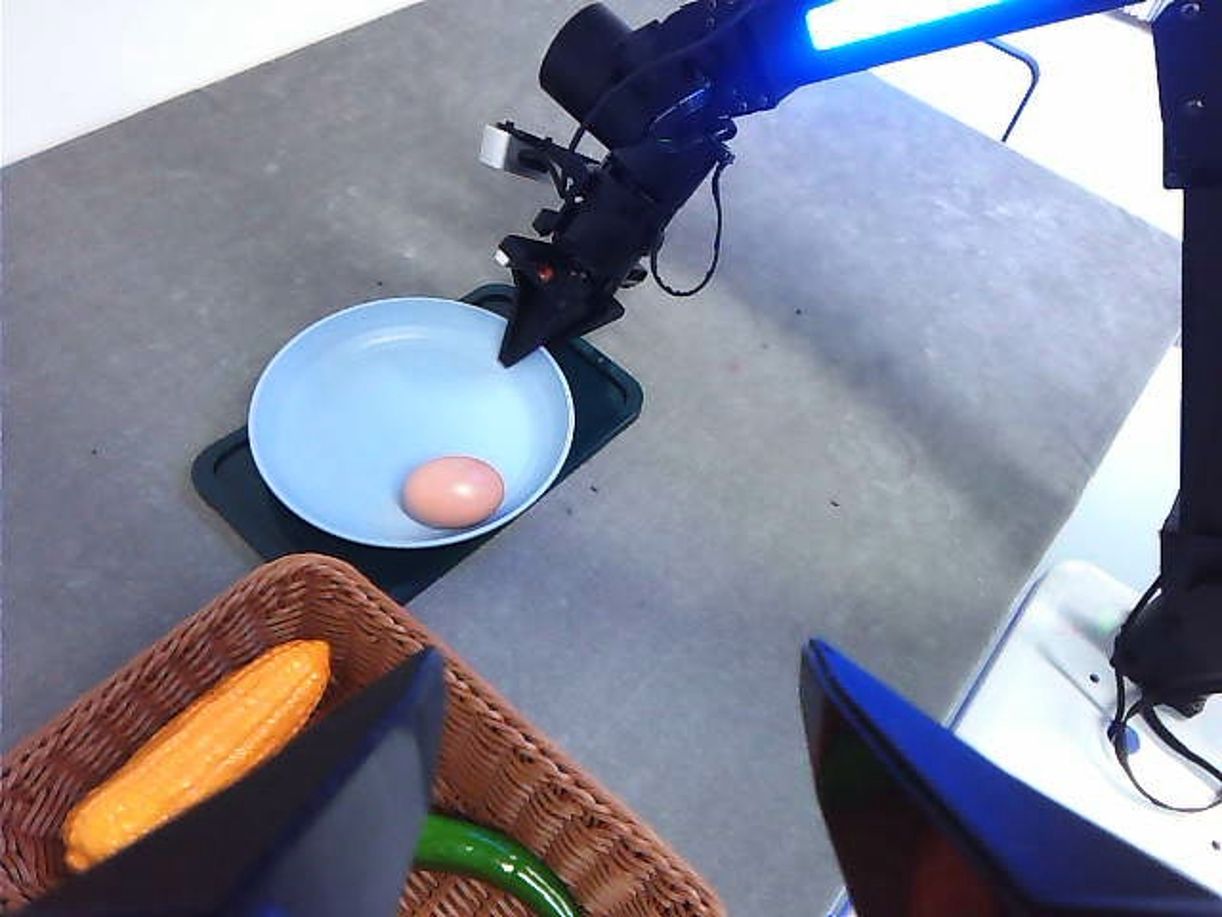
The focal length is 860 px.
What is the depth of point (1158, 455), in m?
0.690
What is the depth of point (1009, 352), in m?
0.739
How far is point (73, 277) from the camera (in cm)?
63.4
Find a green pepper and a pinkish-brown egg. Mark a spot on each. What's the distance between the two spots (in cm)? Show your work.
Green pepper: at (451, 845), depth ≈ 40.3 cm
Pinkish-brown egg: at (451, 491), depth ≈ 51.7 cm
Gap across the image ≈ 16.1 cm
Depth gap = 51.7 - 40.3 = 11.4 cm
Straight-line distance = √(gap across the image² + depth gap²) = √(16.1² + 11.4²) = 19.7 cm
